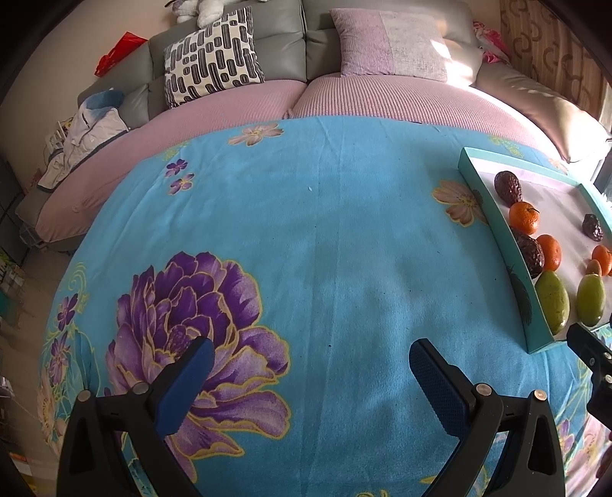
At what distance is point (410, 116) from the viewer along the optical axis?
0.343 metres

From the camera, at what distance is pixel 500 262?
156mm

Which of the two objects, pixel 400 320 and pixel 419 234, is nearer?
pixel 400 320

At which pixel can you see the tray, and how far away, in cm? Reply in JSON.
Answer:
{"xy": [493, 226], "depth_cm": 16.8}

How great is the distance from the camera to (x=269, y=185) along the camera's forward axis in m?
0.238

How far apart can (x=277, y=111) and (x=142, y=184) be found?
336 millimetres

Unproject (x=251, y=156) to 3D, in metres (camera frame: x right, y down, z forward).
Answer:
(-0.078, -0.150, 0.279)

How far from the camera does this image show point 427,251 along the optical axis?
17.2 centimetres

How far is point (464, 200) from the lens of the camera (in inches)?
7.92

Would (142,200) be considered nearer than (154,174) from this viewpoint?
Yes

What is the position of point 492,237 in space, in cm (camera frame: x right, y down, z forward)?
(17.2, -3.0, 17.1)

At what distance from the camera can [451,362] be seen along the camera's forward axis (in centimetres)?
12.3

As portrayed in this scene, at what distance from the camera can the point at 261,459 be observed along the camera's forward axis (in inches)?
4.09

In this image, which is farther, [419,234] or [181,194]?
[181,194]

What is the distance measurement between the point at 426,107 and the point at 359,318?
461 millimetres

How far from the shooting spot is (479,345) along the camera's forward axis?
0.409 feet

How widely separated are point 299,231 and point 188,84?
2.700 feet

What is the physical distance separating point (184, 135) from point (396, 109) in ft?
1.509
